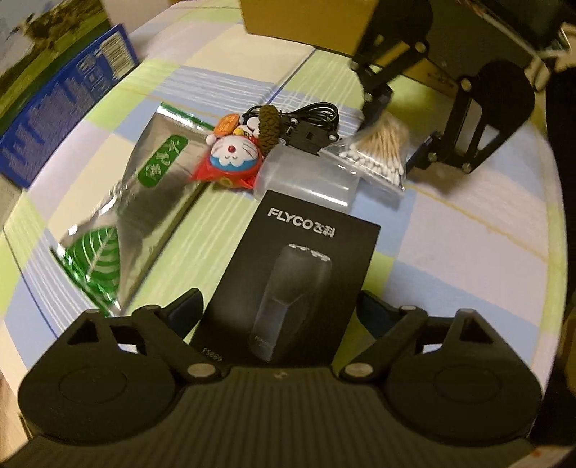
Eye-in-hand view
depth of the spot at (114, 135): 27.2 centimeters
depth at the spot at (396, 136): 20.2 centimeters
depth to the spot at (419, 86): 27.0 centimeters
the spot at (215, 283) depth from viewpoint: 19.6 centimeters
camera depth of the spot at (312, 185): 19.9 centimeters
